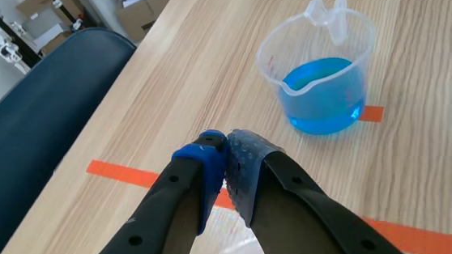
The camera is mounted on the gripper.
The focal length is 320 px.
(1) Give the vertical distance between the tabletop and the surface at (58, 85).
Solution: 1.5 inches
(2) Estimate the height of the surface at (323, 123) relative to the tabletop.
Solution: 1.0 inches
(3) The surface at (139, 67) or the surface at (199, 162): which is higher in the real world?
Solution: the surface at (199, 162)
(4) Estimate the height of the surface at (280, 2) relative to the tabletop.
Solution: 0.0 inches
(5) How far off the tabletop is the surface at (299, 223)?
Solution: 7.2 inches
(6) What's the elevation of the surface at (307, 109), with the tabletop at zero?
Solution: 2.0 inches
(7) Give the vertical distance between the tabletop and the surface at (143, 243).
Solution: 8.2 inches
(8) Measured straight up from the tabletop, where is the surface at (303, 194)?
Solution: 7.3 inches
